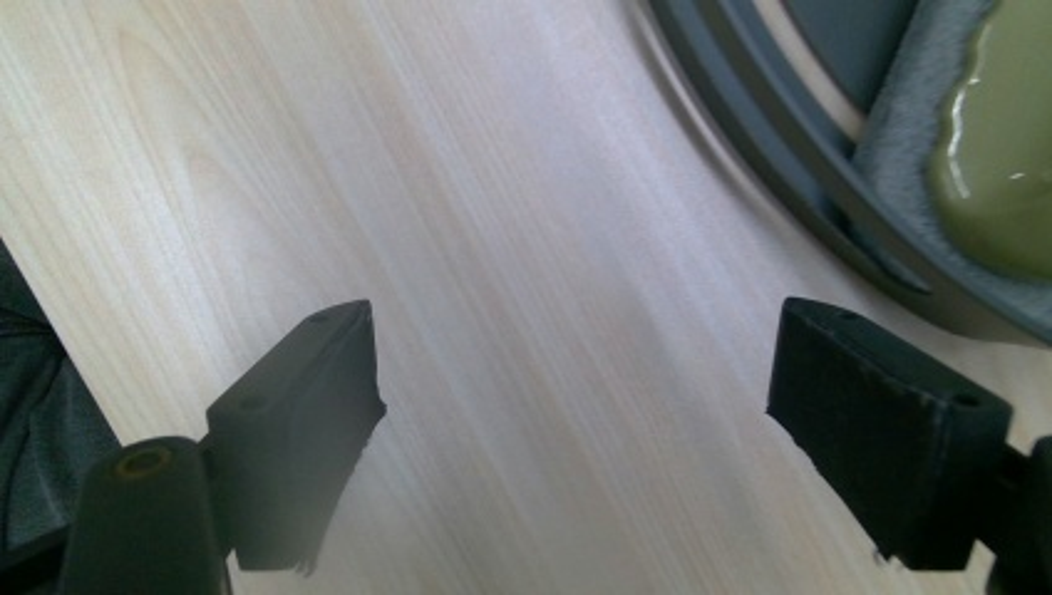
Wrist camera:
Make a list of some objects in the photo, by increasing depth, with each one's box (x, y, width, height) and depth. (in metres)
- green ceramic dish: [930, 0, 122, 280], 0.129 m
- dark gray tray: [650, 0, 402, 345], 0.130 m
- gray cloth: [854, 0, 198, 327], 0.138 m
- black fabric: [0, 243, 119, 310], 0.258 m

